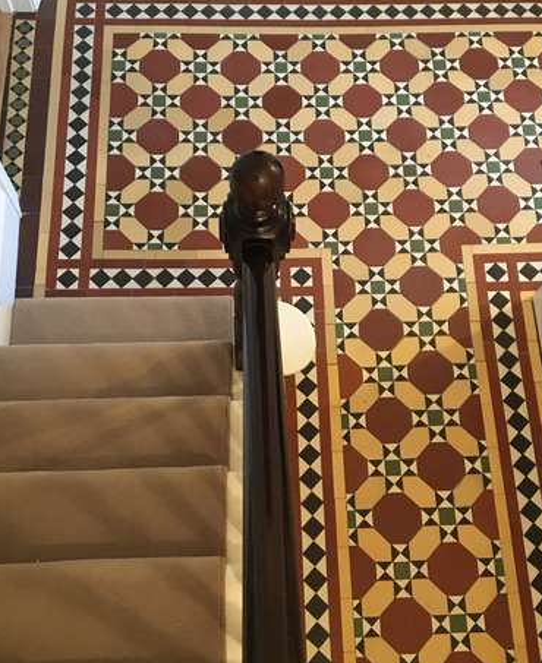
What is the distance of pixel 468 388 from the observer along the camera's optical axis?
93.1 inches

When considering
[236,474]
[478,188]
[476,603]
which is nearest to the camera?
[236,474]

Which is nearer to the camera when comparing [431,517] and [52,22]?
[431,517]

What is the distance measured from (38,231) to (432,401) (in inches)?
48.2

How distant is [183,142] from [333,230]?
1.79 feet

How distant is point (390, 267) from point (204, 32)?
1.01 meters

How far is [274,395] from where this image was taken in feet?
3.42

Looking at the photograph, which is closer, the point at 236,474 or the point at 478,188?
the point at 236,474

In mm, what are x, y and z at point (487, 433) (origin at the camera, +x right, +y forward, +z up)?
(581, 2313, -275)

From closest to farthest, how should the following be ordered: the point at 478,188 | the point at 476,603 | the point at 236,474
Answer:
1. the point at 236,474
2. the point at 476,603
3. the point at 478,188

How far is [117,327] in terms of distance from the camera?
2243 mm

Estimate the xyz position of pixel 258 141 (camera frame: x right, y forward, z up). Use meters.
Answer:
(-0.04, 2.66, 0.59)

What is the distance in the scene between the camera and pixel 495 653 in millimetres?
2115

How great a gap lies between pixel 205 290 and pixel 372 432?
62 centimetres

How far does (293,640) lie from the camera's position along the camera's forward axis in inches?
33.1

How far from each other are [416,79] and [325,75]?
29 cm

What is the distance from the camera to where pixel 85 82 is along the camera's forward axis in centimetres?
273

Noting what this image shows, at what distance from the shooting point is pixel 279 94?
2730mm

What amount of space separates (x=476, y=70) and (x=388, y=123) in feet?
1.17

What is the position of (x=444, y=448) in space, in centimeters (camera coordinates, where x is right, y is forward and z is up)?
(46, 230, -31)

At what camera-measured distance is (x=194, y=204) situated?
2582 millimetres

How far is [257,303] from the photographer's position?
1160 millimetres
